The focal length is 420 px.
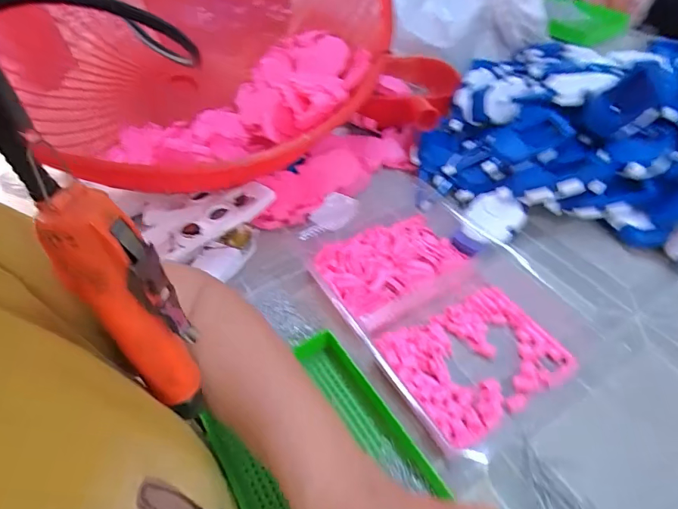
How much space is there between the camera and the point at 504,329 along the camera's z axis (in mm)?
469

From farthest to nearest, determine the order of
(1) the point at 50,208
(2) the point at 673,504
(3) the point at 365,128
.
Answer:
(3) the point at 365,128 > (2) the point at 673,504 > (1) the point at 50,208

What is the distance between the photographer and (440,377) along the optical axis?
0.430m

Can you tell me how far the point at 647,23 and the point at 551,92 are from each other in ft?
2.275

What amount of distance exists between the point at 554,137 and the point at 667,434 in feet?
1.227

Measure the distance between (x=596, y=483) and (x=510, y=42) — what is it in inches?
31.07

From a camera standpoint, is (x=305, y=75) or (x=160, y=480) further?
(x=305, y=75)

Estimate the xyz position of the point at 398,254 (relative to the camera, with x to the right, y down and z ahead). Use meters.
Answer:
(0.077, 0.000, 0.540)

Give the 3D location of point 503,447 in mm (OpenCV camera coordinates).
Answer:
(149, 174, 378)

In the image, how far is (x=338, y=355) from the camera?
1.441ft

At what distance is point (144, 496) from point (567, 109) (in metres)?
0.655

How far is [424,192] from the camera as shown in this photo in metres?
0.603

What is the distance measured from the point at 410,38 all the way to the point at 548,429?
0.727m

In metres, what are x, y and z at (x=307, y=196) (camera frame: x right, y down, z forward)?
(-0.045, -0.083, 0.604)

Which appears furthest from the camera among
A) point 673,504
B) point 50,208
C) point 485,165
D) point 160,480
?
point 485,165

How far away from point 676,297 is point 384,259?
13.65 inches

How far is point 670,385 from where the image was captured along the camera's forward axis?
421mm

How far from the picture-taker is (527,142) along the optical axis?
0.578m

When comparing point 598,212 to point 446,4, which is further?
point 446,4

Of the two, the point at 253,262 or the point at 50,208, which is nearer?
the point at 50,208

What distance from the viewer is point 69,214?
0.620 ft

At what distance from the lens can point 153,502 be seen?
0.210 m

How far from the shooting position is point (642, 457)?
38.0 centimetres
